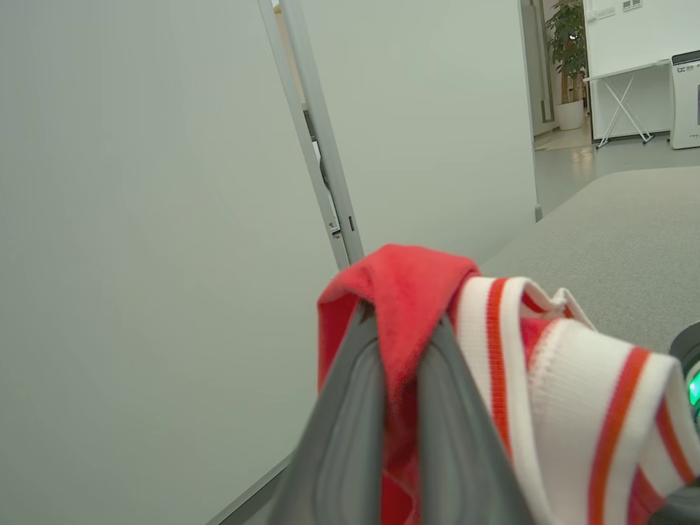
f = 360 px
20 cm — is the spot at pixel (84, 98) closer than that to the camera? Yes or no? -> no
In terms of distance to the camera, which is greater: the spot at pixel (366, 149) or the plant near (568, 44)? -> the plant near (568, 44)
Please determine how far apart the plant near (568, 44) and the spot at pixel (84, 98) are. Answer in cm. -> around 499.4 cm
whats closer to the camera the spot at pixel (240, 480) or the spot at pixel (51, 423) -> the spot at pixel (51, 423)
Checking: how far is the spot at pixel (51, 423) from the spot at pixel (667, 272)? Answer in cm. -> around 93.2 cm
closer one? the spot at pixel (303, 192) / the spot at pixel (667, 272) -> the spot at pixel (667, 272)
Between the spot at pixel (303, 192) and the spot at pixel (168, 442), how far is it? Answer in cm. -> around 50.6 cm
